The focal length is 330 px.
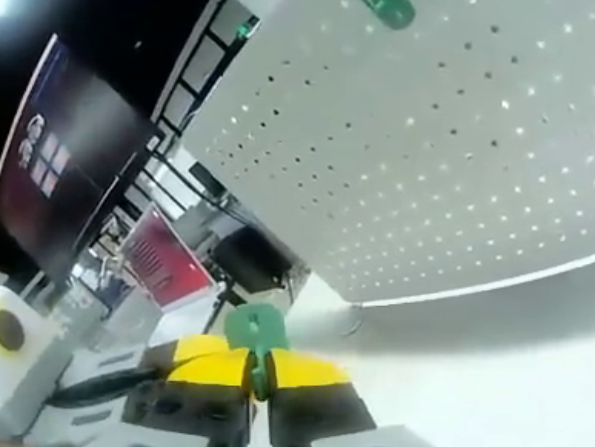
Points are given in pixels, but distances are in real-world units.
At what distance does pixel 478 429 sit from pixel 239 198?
0.41 meters

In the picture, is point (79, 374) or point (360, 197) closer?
point (79, 374)

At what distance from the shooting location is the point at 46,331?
13.6 cm

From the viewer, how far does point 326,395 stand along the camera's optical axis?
3.06 inches

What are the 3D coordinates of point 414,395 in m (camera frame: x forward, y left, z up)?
(0.316, -0.137, -0.195)

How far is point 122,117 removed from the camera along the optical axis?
20.63 inches

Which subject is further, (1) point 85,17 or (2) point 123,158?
(1) point 85,17

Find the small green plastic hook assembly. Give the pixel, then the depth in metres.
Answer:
[255, 324], 0.138 metres

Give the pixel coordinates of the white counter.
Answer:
(543,406)

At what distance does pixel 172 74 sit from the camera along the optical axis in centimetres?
410.1

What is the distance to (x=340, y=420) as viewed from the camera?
0.07 m

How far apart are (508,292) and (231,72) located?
0.39 m

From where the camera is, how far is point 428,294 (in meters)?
0.41

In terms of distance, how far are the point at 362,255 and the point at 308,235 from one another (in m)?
0.08

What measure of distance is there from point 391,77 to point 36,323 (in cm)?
29.2

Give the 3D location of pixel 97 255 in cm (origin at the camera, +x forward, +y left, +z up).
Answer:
(448.6, 315.8, -57.6)

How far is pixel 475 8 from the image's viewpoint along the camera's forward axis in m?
0.16

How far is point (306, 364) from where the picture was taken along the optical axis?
0.10 m

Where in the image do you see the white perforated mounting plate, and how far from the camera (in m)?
(512, 128), 0.206 m

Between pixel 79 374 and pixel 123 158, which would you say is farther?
pixel 123 158
